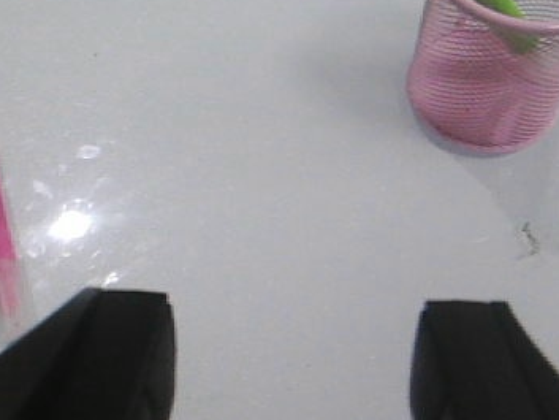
Need to know the nearer one: point (155, 265) or point (450, 354). -> Pretty sure it's point (450, 354).
I'd like the distance from the camera to point (433, 324). -> 10.8cm from the camera.
Which one is closer up, point (86, 300) or point (539, 221)? -> That's point (86, 300).
Depth reading at point (182, 138)? -> Maybe 40.3cm.
What is the depth value of point (239, 121)? -> I'd say 40.7cm.
I'd like to know the distance between point (239, 121) and point (86, 300). -> Just about 30.1cm.
